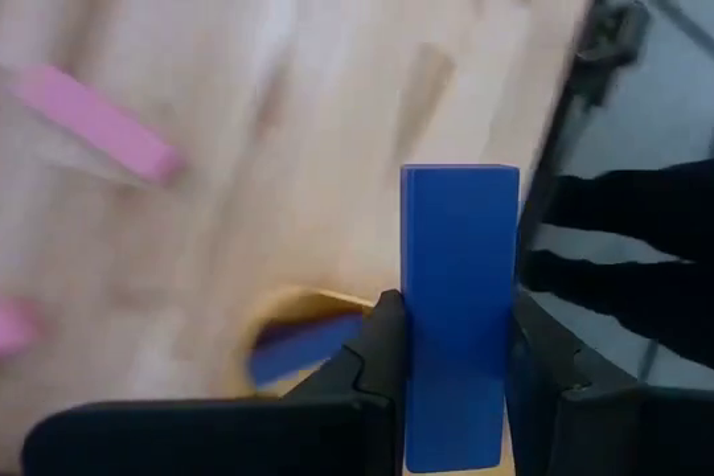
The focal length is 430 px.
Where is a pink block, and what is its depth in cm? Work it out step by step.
Pixel: (70, 105)
Opposite edges: (87, 142), (111, 105)
Apparent span = sqrt((111 - 87)**2 + (142 - 105)**2) = 44 px
Real span ~ 2.5 cm
Distance = focal length * real span / apparent span = 430 * 2.5 / 44 = 24.4 cm
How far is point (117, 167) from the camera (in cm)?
25.3
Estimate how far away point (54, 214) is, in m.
0.244
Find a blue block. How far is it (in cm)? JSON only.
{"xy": [459, 198], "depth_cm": 9.0}
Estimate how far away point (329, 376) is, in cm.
6.5
